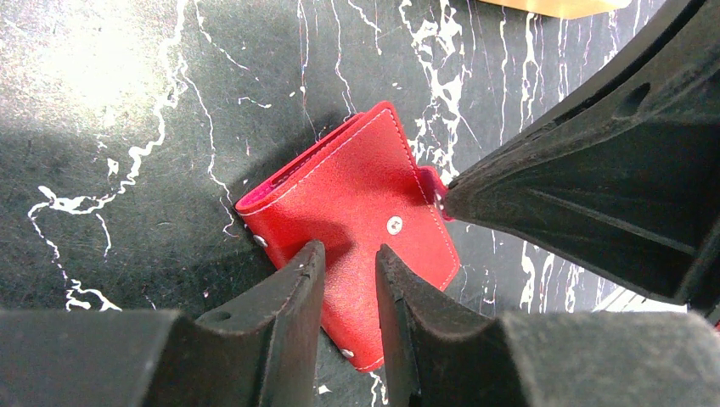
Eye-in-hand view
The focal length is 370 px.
How far are the gripper fingertips from the red card holder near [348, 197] in inches? Roughly is fine.
Answer: 1 inch
